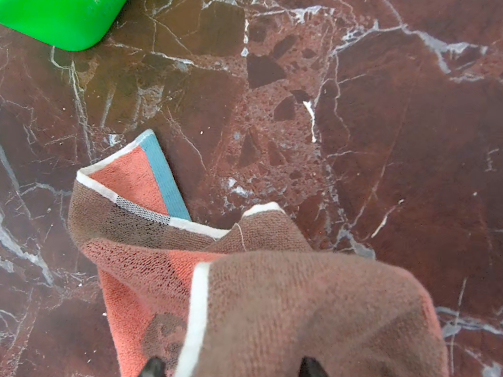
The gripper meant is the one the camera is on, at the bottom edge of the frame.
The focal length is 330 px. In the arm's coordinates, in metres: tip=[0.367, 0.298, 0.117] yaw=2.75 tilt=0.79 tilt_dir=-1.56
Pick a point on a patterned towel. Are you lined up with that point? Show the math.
Patterned towel: pixel (219, 297)
Going straight down, the gripper lands at: (224, 373)
Offset right in the picture ~ -0.003 m
Offset up in the picture ~ 0.019 m
Picture right, in the arm's axes = (cos(yaw), sin(yaw)) = (cos(2.75), sin(2.75)) = (-0.924, 0.382)
Picture up, in the arm's axes = (-sin(yaw), cos(yaw)) = (-0.382, -0.924)
Move = offset right * picture right + offset up * picture up = -0.003 * (-0.924, 0.382) + 0.019 * (-0.382, -0.924) = (-0.004, -0.019) m
New position = tip + move = (0.367, 0.298) + (-0.004, -0.019) = (0.363, 0.279) m
Length of the move = sqrt((-0.004)**2 + (-0.019)**2) = 0.019 m
Lined up (within 0.02 m)? 0.019 < 0.02, so yes
